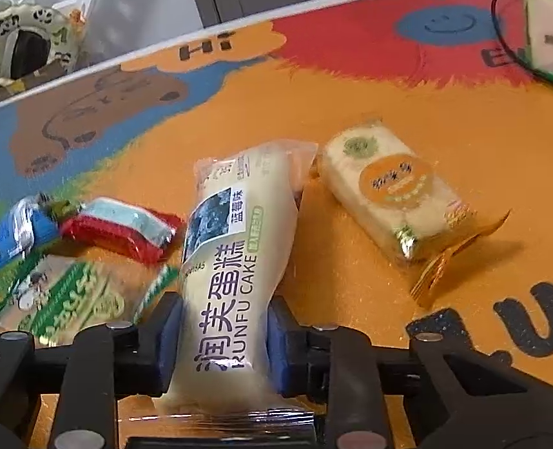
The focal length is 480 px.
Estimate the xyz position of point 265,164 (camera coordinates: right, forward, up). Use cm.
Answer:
(-0.4, 17.0, 2.1)

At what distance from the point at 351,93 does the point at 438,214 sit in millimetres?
150

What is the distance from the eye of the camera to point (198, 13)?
1.709 meters

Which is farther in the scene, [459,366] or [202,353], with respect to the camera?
[202,353]

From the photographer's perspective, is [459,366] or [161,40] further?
[161,40]

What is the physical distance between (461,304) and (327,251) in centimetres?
6.2

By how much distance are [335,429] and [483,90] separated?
0.863 feet

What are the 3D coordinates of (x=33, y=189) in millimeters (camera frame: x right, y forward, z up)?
(-164, 298, 22)

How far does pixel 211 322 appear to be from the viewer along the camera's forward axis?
0.129 metres

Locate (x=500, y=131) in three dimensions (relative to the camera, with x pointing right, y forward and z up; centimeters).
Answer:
(12.4, 24.0, 4.8)

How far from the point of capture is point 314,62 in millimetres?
342

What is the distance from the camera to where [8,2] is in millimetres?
1213

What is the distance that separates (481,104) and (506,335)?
15.6 cm

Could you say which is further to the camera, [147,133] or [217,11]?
[217,11]

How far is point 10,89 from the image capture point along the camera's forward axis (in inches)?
56.33

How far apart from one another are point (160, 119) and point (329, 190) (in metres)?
0.156

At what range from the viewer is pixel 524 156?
0.726 ft

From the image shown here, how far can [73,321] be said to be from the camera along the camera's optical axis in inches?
6.94

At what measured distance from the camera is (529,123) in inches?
9.39

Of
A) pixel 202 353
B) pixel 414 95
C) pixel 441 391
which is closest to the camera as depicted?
pixel 441 391

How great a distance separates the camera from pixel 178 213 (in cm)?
24.6

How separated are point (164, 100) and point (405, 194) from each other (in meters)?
0.229

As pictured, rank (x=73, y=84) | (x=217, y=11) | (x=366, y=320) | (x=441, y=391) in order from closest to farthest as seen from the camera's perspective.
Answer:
(x=441, y=391), (x=366, y=320), (x=73, y=84), (x=217, y=11)
